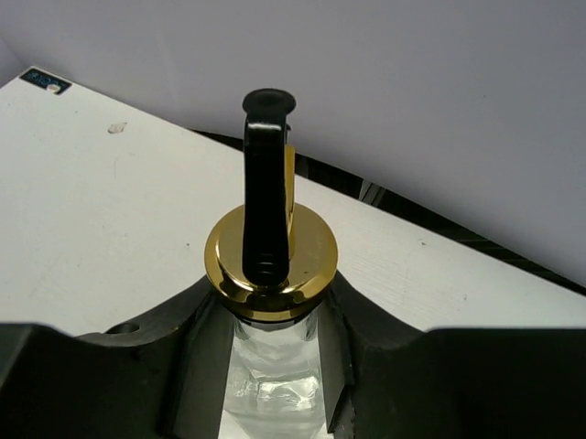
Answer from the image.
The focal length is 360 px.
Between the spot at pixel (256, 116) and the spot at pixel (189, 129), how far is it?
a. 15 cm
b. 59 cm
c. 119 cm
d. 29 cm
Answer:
b
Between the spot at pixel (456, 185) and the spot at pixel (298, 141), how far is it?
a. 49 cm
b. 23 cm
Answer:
b
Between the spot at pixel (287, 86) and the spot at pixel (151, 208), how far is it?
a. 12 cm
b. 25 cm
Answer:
b
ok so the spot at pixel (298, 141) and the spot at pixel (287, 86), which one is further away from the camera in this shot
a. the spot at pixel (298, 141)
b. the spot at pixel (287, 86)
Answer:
a
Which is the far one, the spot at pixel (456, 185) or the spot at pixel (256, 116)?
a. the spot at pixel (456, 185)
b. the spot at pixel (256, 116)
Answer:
a
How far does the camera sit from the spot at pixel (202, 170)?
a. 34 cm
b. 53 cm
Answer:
b
